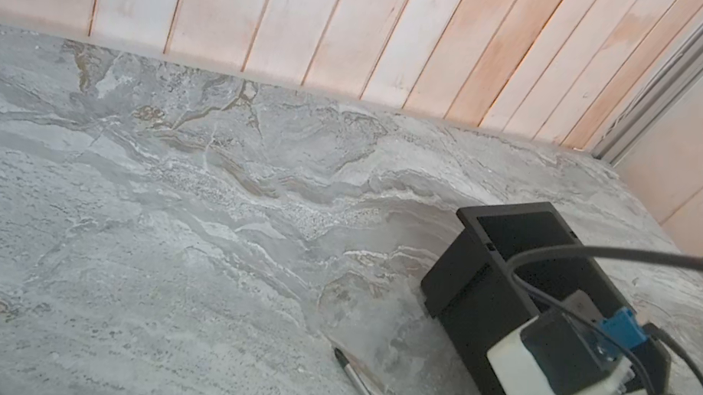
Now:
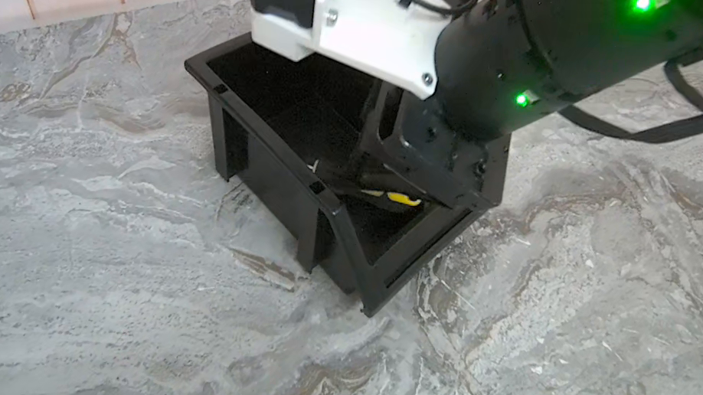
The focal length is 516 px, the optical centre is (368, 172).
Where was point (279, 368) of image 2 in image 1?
out of view
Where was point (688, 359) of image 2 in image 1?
out of view
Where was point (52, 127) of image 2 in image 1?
[180, 160]
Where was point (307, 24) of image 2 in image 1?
moved
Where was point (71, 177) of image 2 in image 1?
[192, 214]
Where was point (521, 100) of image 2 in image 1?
moved
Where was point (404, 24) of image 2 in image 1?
moved
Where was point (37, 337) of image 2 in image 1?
[145, 366]
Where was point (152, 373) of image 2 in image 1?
out of view
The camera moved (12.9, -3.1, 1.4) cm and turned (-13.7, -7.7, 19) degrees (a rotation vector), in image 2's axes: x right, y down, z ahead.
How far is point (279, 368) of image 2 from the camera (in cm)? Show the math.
Match in image 1: out of view, so can't triangulate
Depth ≈ 29.1 cm
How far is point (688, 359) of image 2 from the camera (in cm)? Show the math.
Match in image 1: out of view, so can't triangulate
Depth ≈ 33.4 cm
